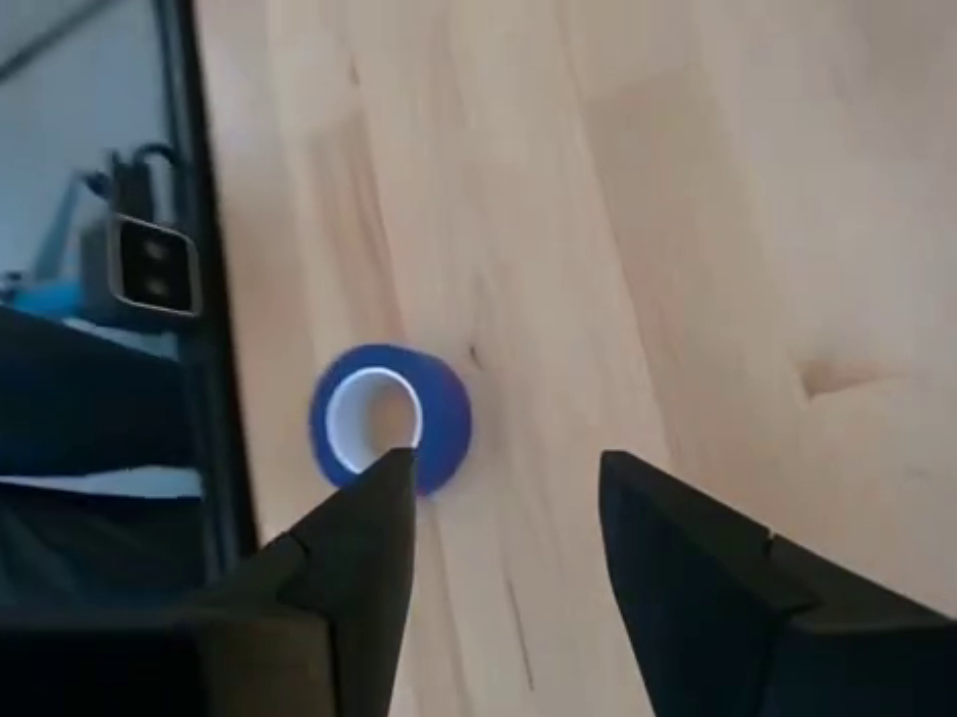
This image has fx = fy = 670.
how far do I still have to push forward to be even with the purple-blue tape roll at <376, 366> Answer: 5.7in.
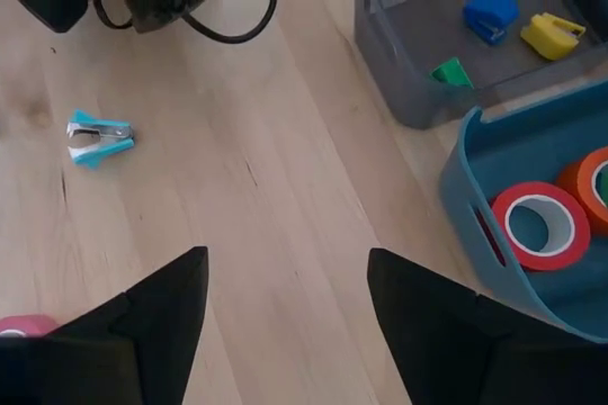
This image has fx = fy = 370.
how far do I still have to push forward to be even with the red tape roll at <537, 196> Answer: 5.6in.
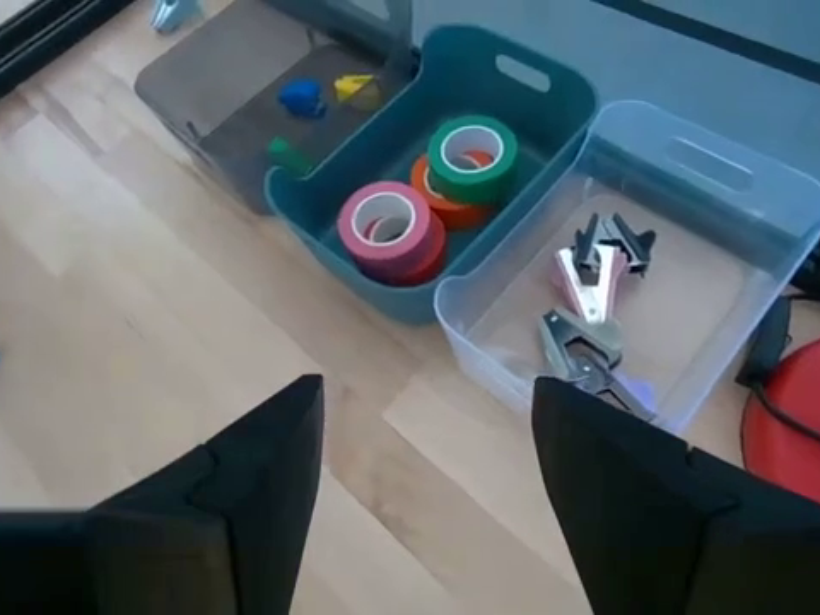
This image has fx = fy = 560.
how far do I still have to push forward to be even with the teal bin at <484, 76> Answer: 14.1in.
